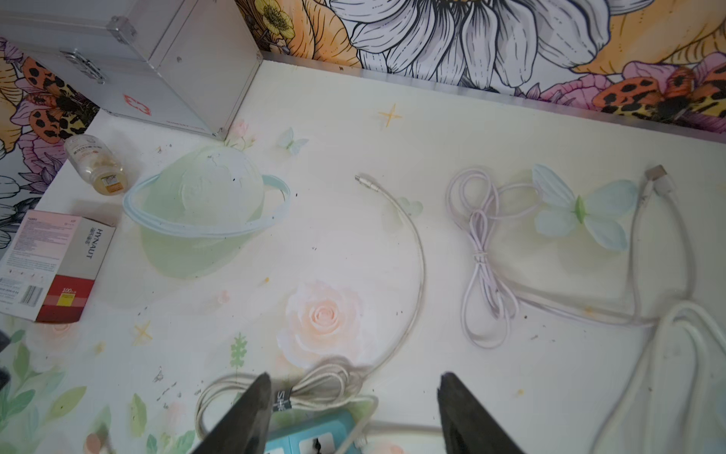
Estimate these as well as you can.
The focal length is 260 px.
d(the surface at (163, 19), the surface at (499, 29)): 38 centimeters
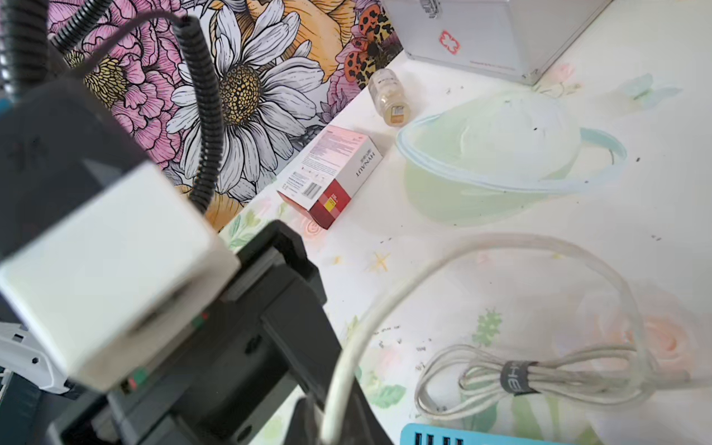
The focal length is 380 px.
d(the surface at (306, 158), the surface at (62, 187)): 52 centimeters
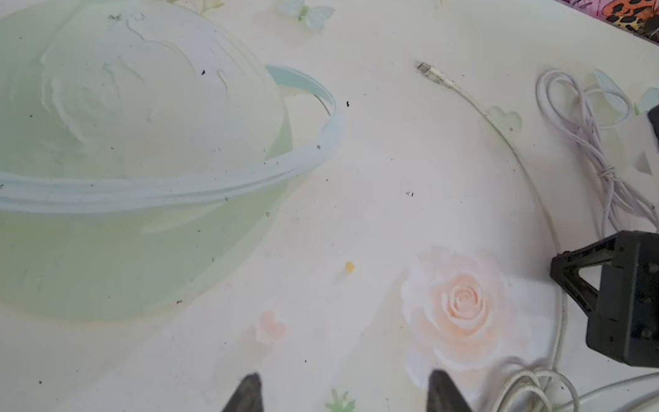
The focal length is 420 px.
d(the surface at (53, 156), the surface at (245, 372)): 15 centimeters
